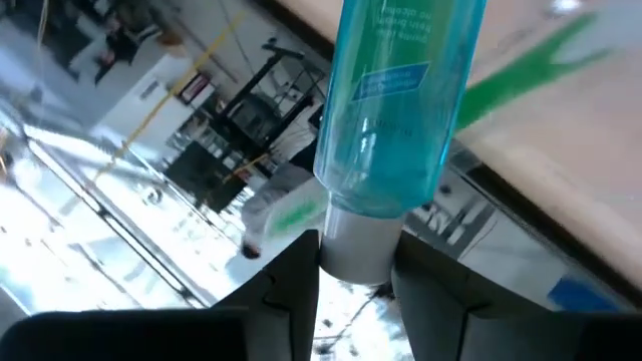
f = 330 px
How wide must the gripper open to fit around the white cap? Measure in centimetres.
2.1 centimeters.

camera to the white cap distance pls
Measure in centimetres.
8.9 centimeters.

